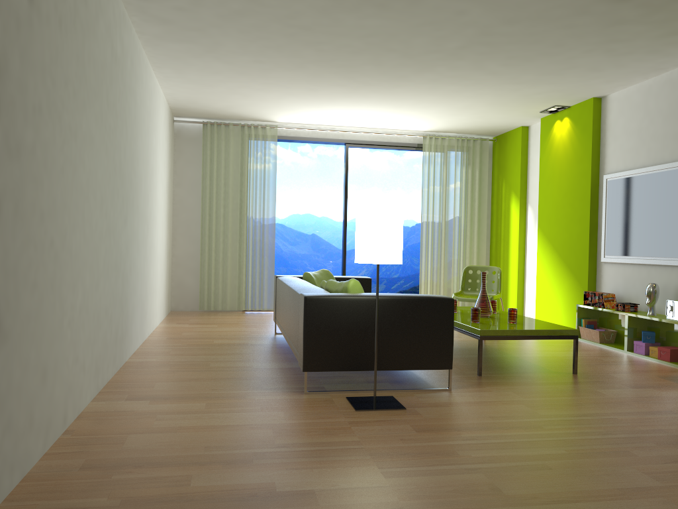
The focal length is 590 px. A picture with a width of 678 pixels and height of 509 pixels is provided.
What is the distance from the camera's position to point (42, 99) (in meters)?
2.47

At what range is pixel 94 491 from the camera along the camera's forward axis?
221cm

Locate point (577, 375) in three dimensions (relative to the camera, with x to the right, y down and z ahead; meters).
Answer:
(1.82, 0.92, 4.49)

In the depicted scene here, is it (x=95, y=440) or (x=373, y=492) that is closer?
(x=373, y=492)

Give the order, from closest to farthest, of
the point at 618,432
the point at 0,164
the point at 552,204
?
the point at 0,164
the point at 618,432
the point at 552,204

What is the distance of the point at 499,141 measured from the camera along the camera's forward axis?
28.4 ft

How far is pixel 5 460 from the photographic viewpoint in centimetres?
213

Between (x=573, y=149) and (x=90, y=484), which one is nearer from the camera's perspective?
(x=90, y=484)

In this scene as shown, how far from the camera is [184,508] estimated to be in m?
2.09

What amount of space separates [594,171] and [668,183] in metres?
1.10

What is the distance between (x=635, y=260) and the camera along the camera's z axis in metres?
5.80

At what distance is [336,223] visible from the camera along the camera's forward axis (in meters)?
14.7

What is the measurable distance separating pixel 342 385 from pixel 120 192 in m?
2.10

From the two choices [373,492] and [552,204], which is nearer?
[373,492]

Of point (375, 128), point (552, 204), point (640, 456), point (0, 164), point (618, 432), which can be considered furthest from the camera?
point (375, 128)

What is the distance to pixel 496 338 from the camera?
4400 millimetres

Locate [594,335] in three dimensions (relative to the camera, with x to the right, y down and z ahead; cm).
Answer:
(262, 83, 603)

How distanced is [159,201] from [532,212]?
15.7ft

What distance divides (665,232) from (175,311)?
5.97 meters

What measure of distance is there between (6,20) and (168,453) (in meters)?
1.85

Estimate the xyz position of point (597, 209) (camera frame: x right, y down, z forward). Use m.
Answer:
(2.84, -0.49, 6.45)

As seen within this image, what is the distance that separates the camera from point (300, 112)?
294 inches

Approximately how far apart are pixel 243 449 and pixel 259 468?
259mm
